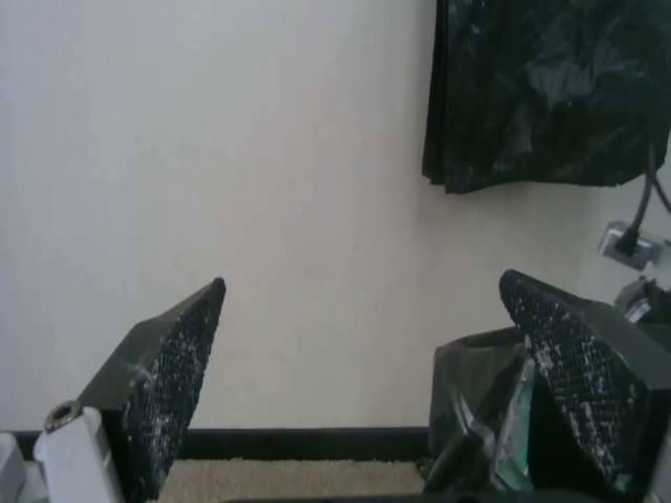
In the actual world, pixel (469, 324) is how far from pixel (325, 126) in inches? Answer: 14.0
I need to know if pixel (469, 324) is closer than 10 inches to the camera. Answer: no
Guess how far pixel (389, 181) is from the lens. Measure in inches. Answer: 21.2
pixel (491, 195) further from lens than pixel (616, 30) Answer: yes
What distance separates pixel (225, 186) from the camera in inches? Answer: 21.7
Does the gap between the lens and pixel (325, 126) exceed 10 inches? Answer: yes
